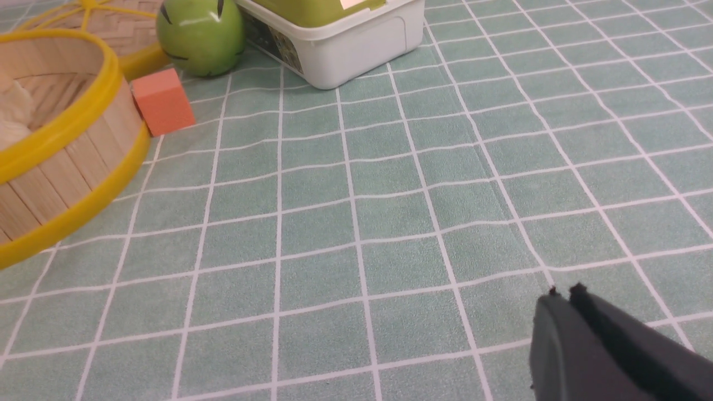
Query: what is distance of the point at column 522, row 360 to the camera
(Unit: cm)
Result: 23.3 centimeters
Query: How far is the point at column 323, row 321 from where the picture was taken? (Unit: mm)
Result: 261 millimeters
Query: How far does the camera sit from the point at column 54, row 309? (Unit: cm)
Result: 28.8 centimeters
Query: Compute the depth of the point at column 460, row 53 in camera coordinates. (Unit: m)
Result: 0.446 meters
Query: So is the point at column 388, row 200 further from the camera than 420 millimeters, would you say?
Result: no
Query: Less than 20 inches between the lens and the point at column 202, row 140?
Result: yes
